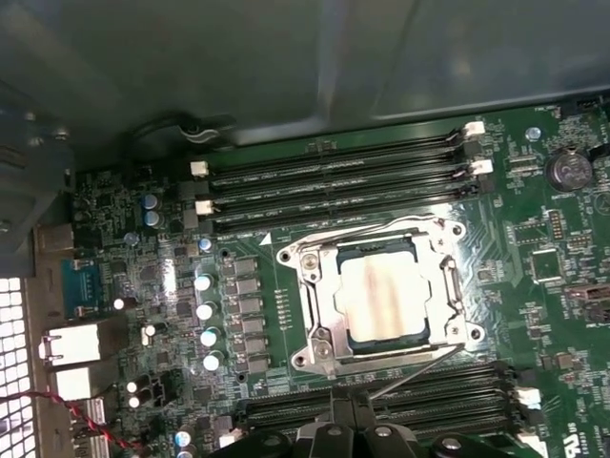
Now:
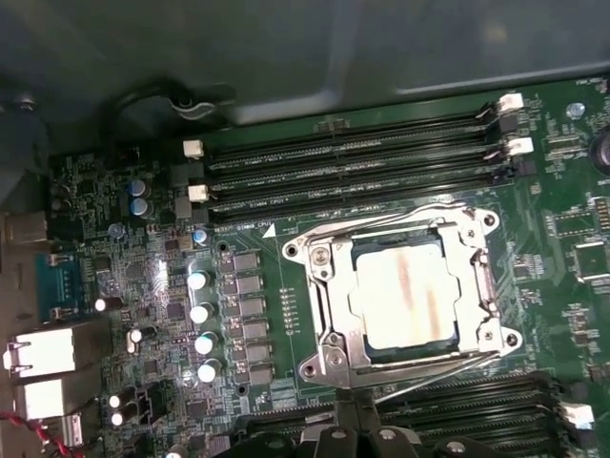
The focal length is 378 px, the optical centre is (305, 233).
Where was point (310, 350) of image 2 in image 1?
[300, 343]
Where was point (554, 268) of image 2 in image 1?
[513, 272]
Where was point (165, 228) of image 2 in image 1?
[174, 237]
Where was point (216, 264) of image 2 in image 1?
[219, 268]
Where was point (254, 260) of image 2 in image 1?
[252, 264]
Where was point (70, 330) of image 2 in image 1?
[95, 325]
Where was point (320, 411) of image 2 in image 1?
[310, 396]
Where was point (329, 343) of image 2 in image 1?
[317, 337]
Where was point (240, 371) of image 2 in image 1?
[240, 361]
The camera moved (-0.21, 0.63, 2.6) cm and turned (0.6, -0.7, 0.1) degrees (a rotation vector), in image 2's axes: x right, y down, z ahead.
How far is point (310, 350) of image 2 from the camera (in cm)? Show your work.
Match in image 1: (300, 343)
Lens distortion: small
Without the rotation = (300, 343) rotated by (-0.6, 0.7, -0.1) degrees = (305, 347)
Shift in x = 305 - 310 = -5 px, too small to triangulate
Estimated depth ≈ 17.4 cm
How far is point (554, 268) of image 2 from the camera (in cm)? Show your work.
Match in image 1: (513, 272)
Lens distortion: small
Without the rotation = (513, 272) rotated by (-0.6, 0.7, -0.1) degrees = (519, 276)
Shift in x = 519 - 554 = -35 px
Pixels from centre = 519 - 305 = 214 px
Depth = (focal length × move right - pixels from centre × move ahead) / shift = (378 × (-0.21) - 214 × 2.6) / (-35) = (-79.38 - 556.4) / (-35) = -635.78 / (-35) = 18.2 cm
